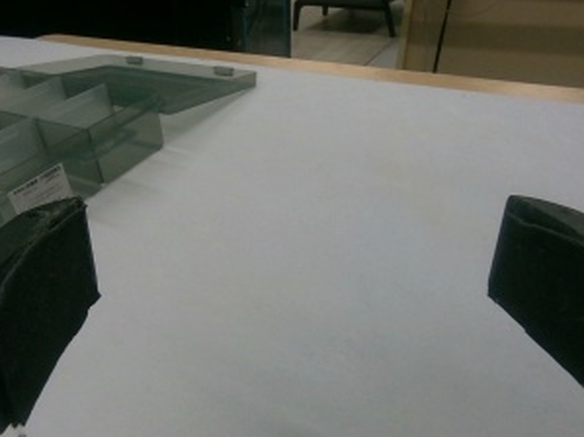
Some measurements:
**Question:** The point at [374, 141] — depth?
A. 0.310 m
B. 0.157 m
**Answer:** A

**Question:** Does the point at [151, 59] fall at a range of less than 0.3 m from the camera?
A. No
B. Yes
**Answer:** A

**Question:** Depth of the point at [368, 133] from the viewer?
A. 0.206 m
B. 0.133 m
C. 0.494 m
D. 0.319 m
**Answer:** D

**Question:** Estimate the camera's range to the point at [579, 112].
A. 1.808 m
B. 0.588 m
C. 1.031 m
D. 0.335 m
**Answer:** D

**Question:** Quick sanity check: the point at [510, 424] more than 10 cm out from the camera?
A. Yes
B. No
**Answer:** A

